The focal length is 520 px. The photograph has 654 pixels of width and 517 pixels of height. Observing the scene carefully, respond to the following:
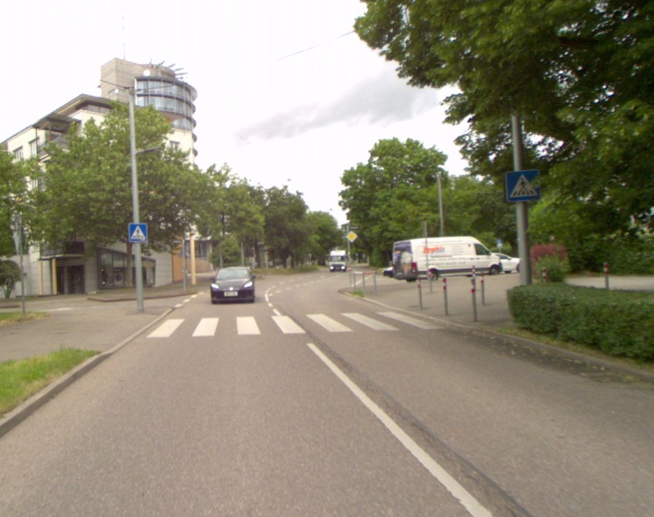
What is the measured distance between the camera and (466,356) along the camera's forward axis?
917 centimetres

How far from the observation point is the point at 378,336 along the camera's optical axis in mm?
11449

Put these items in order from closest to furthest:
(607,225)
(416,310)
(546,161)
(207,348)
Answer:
(607,225)
(207,348)
(546,161)
(416,310)

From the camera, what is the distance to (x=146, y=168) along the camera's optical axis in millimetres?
32256

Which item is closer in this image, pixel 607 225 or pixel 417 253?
pixel 607 225

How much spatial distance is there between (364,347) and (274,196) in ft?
195

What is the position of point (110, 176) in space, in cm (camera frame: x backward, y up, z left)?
(-2972, 498, 1322)

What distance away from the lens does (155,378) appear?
290 inches

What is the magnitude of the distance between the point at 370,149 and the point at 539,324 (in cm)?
5293

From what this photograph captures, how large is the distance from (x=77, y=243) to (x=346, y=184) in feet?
109

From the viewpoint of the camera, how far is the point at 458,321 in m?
13.7

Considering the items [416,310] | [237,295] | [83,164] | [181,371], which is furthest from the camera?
[83,164]

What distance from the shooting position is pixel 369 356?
30.2 feet

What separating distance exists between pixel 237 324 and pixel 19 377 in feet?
24.4

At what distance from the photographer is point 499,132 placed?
12286mm

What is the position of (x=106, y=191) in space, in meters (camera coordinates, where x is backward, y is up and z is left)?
(-32.48, 4.49, 14.74)

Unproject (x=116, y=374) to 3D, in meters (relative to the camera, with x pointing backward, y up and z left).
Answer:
(-7.55, -1.78, 3.26)

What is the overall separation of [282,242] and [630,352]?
62.6 metres

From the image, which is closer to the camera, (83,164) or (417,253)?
(417,253)

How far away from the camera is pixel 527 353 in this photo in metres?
9.46

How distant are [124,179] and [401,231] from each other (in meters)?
31.8

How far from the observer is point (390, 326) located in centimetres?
1306
